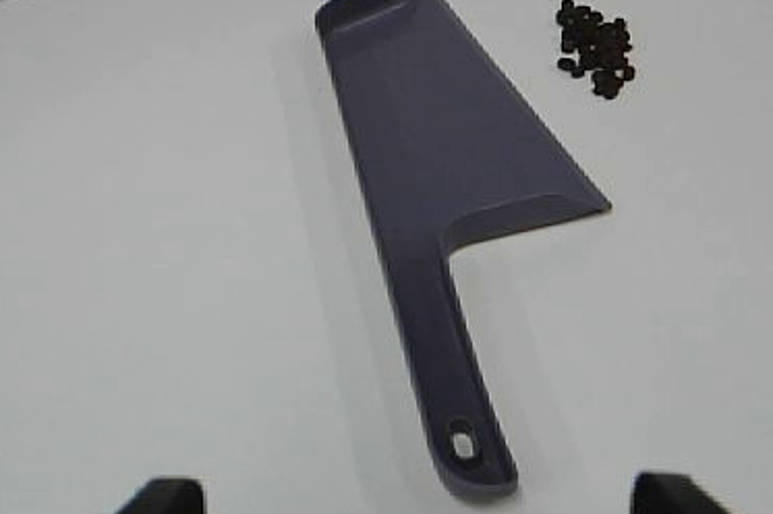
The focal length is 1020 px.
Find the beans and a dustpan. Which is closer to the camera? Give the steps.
Beans: pixel (597, 46), depth ≈ 58.8 cm
Dustpan: pixel (448, 191), depth ≈ 52.1 cm
Compare the depths: 52.1 < 58.8
Closer: dustpan
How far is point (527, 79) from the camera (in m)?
0.581
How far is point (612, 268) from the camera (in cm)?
48.1
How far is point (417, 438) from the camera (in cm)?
43.0
